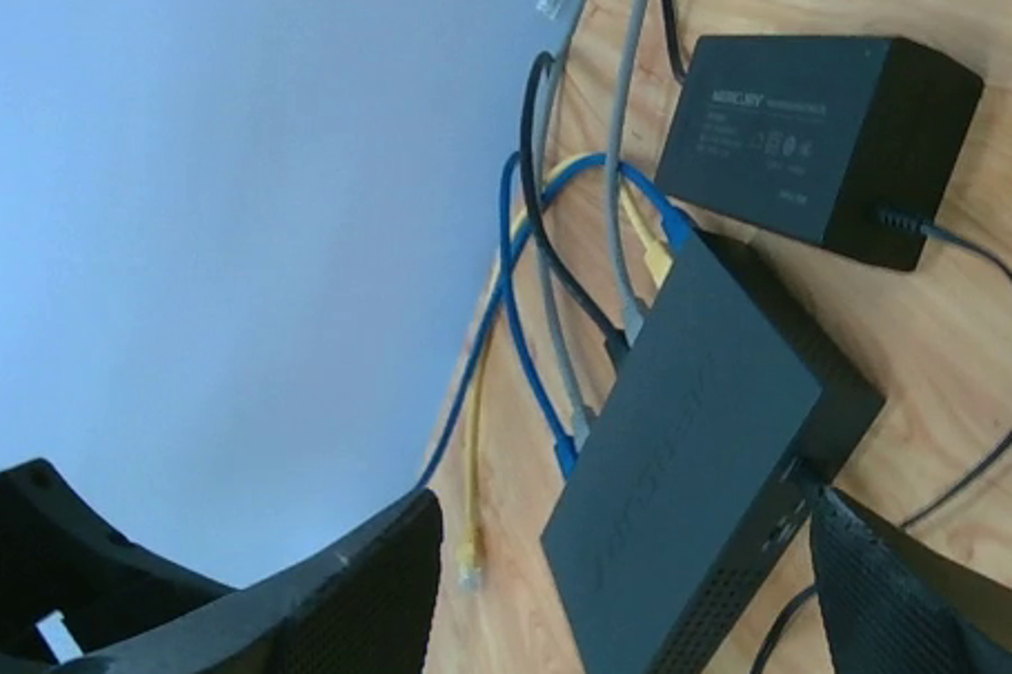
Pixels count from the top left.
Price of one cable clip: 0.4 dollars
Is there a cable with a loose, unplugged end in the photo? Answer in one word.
Yes
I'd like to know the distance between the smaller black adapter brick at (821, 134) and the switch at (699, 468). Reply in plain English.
Roughly 11.1 cm in a straight line.
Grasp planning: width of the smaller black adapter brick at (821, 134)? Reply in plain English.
Best guess: 5.7 cm.
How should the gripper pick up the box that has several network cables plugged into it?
Grip it gently by its sides, keeping clear of the plugs so that none of the cables are pulled or bent.
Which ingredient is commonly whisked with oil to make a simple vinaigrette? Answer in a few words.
Vinegar, or sometimes lemon juice
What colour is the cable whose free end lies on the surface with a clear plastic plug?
That cable is yellow.
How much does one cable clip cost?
One cable clip costs 0.4 dollars.
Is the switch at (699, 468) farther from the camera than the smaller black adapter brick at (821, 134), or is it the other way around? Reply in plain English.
The switch, it's more distant.
